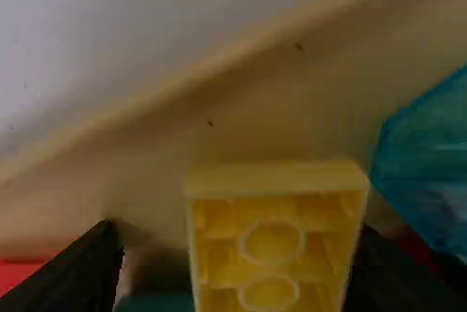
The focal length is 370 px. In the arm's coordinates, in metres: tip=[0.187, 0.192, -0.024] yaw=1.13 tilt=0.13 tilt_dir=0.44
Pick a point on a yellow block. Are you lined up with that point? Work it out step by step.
Yellow block: pixel (270, 251)
Where the gripper would land: (228, 236)
Error right in the image ≈ 0.007 m
Error up in the image ≈ 0.016 m, ignoring height (the point only appears below the landing spot because of the viewpoint)
Image right, in the arm's axes = (cos(yaw), sin(yaw)) = (cos(1.13), sin(1.13)) = (0.427, 0.904)
Image up, in the arm's axes = (-sin(yaw), cos(yaw)) = (-0.904, 0.427)
Move = error right * image right + error up * image up = 0.007 * (0.427, 0.904) + 0.016 * (-0.904, 0.427) = (-0.011, 0.013) m
Goal = tip + move = (0.187, 0.192) + (-0.011, 0.013) = (0.176, 0.205) m
Length of the move = sqrt((-0.011)^2 + 0.013^2) = 0.017 m
Lined up (within 0.02 m)? 0.017 < 0.02, so yes
